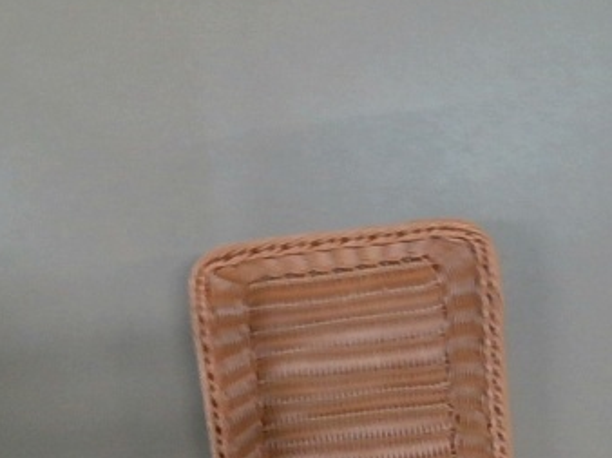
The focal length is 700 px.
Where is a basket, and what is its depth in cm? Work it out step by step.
Pixel: (352, 346)
Opposite edges: (212, 446), (507, 413)
Size in pixels = √((507 − 212)² + (446 − 413)²) = 297 px
Actual size ≈ 23.2 cm
Depth = focal length × actual size / size in pixels = 700 × 23.2 / 297 = 54.7 cm
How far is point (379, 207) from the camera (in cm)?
57.5
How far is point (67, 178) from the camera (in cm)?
57.9
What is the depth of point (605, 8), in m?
0.548
